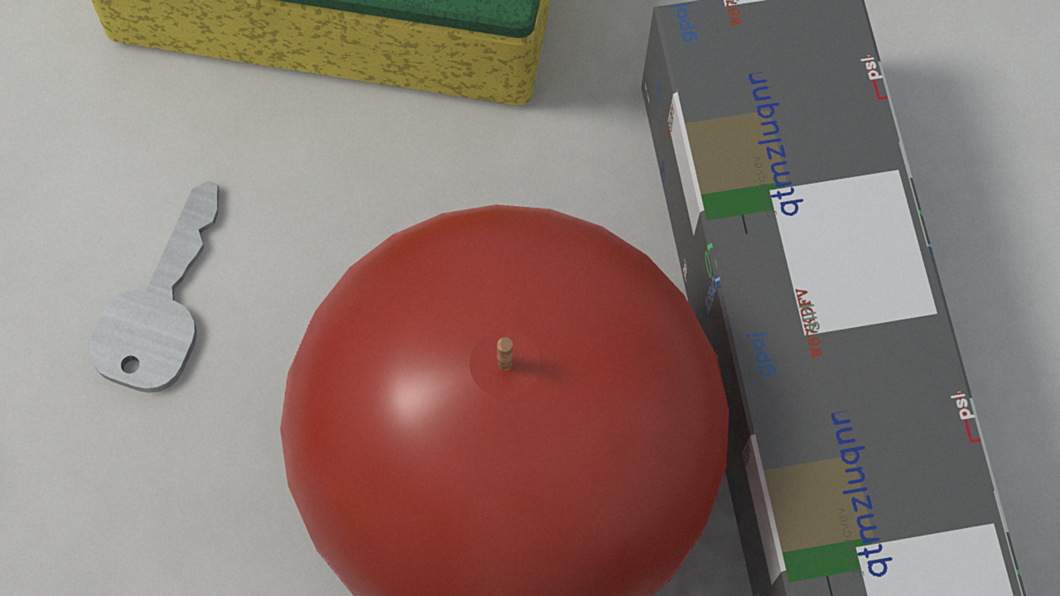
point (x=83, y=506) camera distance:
37.1 centimeters
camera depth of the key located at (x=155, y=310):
38.3 centimeters
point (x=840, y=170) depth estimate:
35.8 centimeters
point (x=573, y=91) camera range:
40.6 centimeters
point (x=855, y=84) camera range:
36.4 centimeters
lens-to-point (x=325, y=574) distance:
36.7 centimeters
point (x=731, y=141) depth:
36.0 centimeters
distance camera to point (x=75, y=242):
39.1 centimeters
